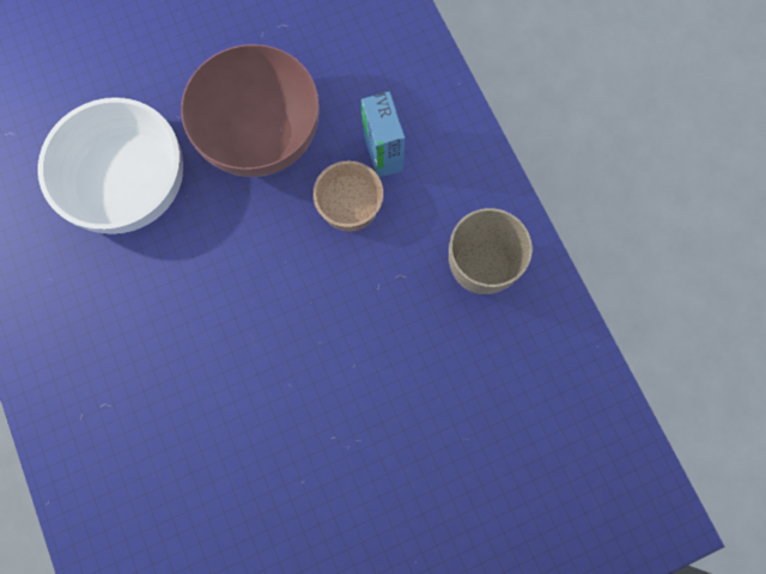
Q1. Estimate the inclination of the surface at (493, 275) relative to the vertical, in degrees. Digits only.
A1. 90

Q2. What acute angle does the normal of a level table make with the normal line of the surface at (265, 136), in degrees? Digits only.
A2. 0

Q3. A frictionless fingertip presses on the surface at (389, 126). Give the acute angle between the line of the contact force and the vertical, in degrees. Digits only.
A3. 0

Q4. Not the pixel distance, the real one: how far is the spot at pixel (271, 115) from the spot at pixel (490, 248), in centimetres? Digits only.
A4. 27.9

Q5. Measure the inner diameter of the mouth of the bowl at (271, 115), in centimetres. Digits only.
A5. 13.5

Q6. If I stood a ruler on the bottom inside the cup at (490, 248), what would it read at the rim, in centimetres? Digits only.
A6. 6.6

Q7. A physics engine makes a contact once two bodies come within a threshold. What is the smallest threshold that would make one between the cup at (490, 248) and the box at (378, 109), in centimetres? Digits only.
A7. 9.6

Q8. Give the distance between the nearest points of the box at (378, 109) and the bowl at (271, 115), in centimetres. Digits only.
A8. 4.4

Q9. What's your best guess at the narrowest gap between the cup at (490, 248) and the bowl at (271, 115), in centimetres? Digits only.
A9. 17.2

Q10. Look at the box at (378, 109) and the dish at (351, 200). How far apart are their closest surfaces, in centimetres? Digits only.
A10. 0.5

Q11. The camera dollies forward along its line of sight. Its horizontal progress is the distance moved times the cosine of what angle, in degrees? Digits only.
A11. 76

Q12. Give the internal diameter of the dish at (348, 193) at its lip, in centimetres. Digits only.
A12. 6.6

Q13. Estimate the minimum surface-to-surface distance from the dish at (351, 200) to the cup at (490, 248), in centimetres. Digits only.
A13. 8.3

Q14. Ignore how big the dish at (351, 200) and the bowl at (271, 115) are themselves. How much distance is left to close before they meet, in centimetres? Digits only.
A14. 2.7

